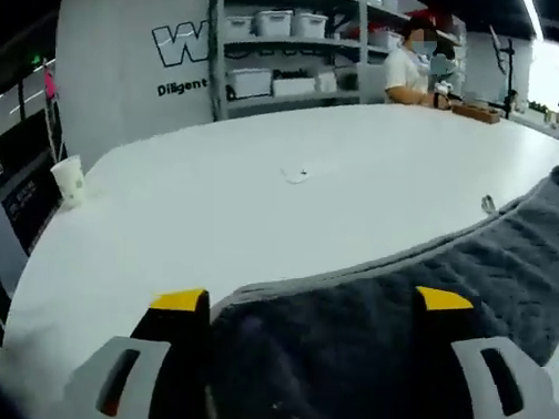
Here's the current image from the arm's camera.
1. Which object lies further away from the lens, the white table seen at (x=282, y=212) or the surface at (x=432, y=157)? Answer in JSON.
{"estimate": "surface at (x=432, y=157)"}
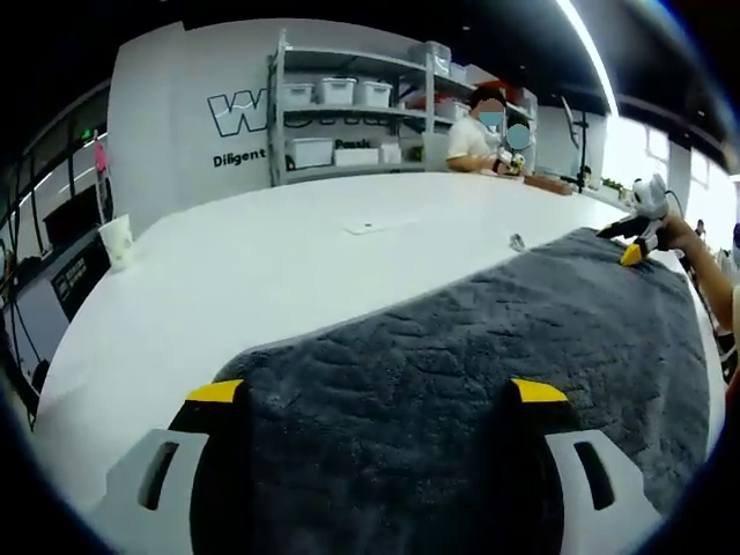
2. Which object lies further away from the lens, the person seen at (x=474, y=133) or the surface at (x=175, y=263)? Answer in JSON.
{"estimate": "person seen at (x=474, y=133)"}
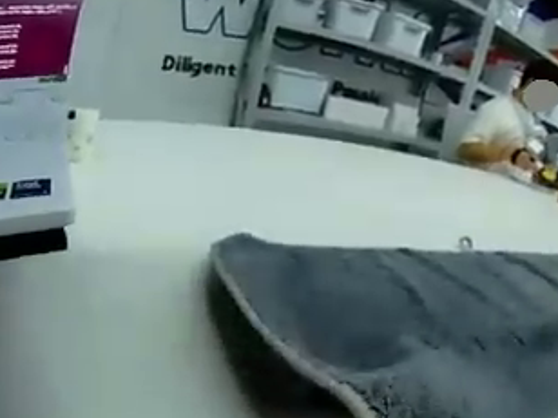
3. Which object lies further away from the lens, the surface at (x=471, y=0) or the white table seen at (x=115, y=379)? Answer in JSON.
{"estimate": "surface at (x=471, y=0)"}
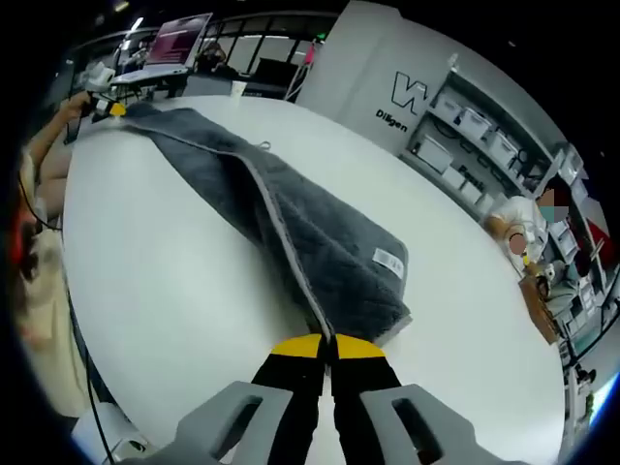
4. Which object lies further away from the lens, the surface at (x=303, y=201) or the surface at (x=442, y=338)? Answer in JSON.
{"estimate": "surface at (x=303, y=201)"}
